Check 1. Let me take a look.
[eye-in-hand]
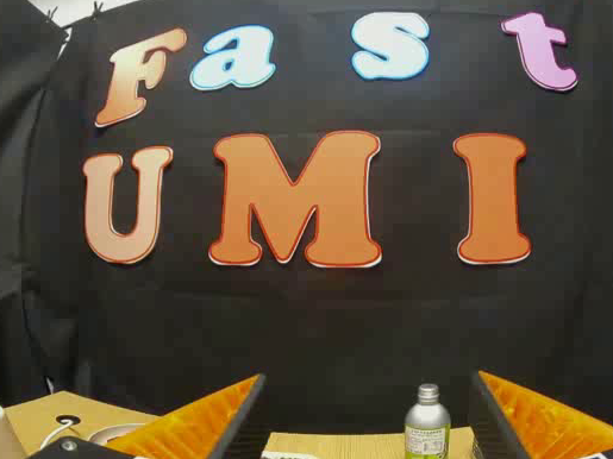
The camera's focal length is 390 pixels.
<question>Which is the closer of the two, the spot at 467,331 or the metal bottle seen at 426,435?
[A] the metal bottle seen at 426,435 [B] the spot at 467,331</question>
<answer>[A]</answer>
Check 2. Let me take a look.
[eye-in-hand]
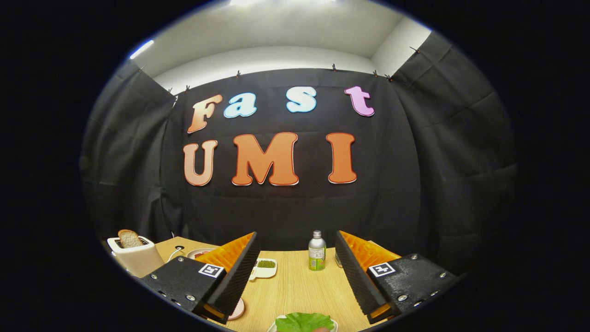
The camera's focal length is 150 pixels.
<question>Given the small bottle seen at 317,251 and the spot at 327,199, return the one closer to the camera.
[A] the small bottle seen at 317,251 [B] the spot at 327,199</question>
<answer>[A]</answer>
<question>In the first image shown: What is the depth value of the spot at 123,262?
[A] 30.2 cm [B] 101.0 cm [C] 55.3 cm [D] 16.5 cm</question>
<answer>[B]</answer>
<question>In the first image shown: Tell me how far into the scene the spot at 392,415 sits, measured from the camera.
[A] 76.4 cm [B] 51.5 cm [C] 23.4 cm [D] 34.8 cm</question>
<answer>[A]</answer>
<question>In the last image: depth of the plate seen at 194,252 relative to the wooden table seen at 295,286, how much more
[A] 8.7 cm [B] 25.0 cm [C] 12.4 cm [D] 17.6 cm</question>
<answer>[C]</answer>
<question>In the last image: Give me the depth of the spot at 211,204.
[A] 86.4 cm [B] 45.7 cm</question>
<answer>[A]</answer>
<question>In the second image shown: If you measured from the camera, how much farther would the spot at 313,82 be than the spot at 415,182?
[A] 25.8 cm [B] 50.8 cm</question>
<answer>[A]</answer>
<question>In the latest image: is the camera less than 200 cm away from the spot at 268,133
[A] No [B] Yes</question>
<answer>[B]</answer>
